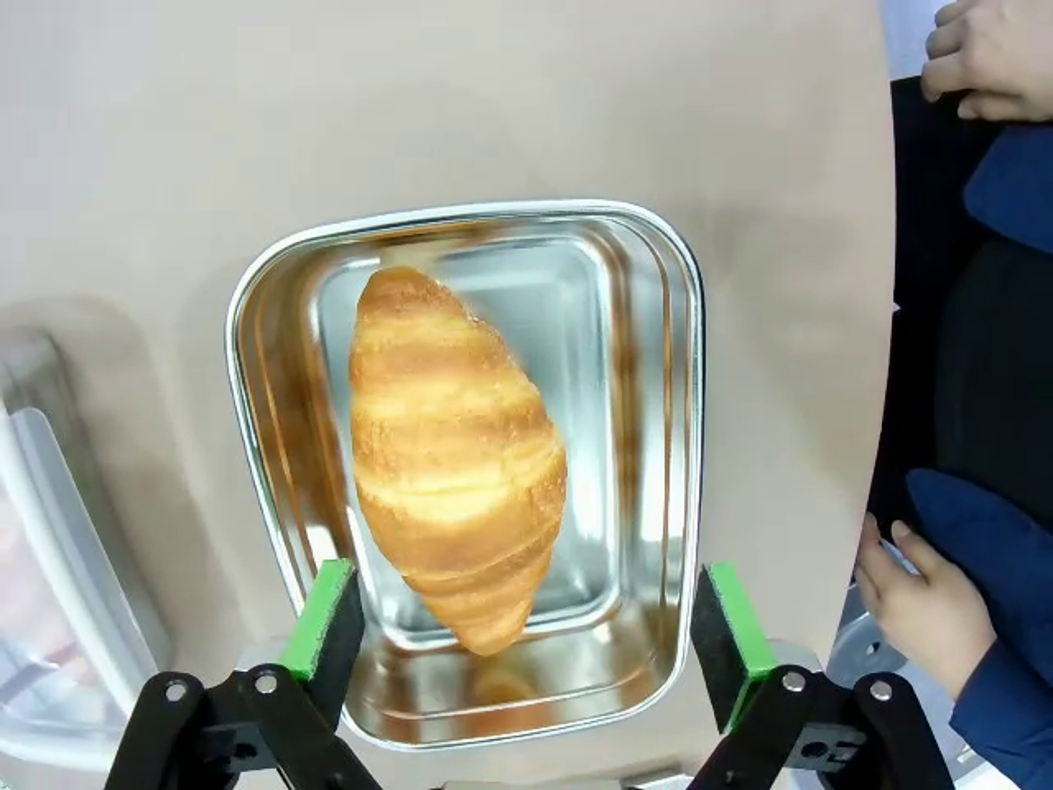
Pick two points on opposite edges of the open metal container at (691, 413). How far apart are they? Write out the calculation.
True span ≈ 12.7 cm
Edge pixels: (257, 497), (701, 453)
Span in pixels = √((701 - 257)² + (497 - 453)²) = 446 px
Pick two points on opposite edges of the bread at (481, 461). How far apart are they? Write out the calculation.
True span ≈ 6.6 cm
Edge pixels: (352, 461), (565, 461)
Span in pixels = 565 - 352 = 213 px
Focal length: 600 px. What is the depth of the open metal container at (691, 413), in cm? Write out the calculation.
Distance from the camera = focal length · true span / span in pixels = 600 · 12.7 / 446 = 17.1 cm
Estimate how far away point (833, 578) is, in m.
0.275
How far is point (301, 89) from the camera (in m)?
0.169
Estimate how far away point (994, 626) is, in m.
0.302
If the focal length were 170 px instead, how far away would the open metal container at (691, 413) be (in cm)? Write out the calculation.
Distance from the camera = focal length · true span / span in pixels = 170 · 12.7 / 446 = 4.8 cm
